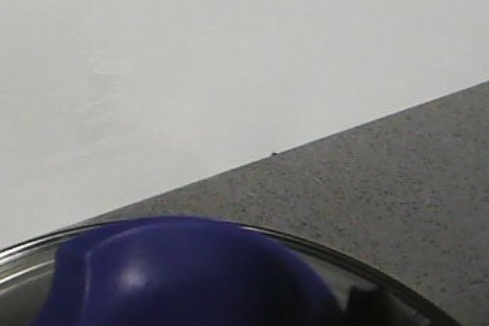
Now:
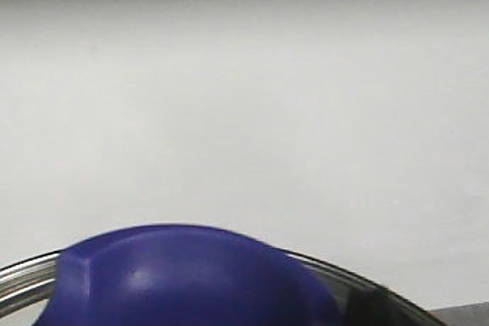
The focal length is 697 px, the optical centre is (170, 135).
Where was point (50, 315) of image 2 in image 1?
moved
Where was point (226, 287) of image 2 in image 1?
moved
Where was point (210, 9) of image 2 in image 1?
out of view
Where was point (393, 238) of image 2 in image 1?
[16, 142]
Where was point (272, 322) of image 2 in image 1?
moved
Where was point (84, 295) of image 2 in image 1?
moved
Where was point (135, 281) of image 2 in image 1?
moved
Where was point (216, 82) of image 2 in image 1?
out of view
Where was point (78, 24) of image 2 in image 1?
out of view
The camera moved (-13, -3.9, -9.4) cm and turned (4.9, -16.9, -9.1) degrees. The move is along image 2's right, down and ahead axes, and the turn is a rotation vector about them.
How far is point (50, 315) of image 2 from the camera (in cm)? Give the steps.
Same point in image 1: it moved, so can't triangulate
Depth ≈ 12.5 cm
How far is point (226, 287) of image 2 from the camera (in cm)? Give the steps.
Same point in image 1: it moved, so can't triangulate
Depth ≈ 13.3 cm
